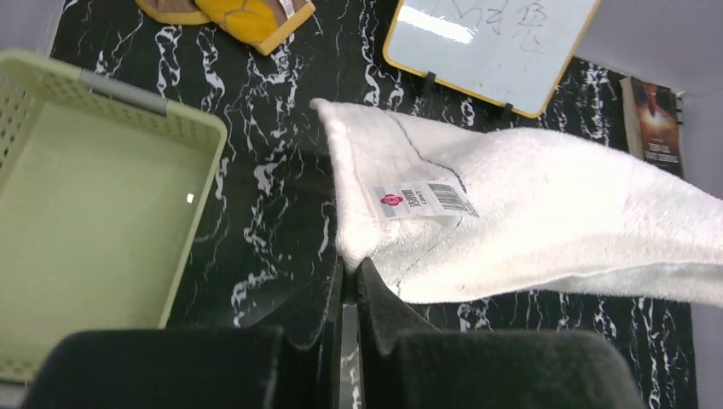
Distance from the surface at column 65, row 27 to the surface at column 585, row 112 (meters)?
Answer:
About 0.83 meters.
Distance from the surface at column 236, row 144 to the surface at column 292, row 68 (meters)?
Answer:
About 0.14 meters.
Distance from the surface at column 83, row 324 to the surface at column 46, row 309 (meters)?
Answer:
About 0.04 meters.
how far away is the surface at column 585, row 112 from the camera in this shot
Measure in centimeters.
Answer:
About 70 centimeters.
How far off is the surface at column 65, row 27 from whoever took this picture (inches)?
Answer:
About 17 inches.
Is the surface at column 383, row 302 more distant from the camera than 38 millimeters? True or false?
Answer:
True.
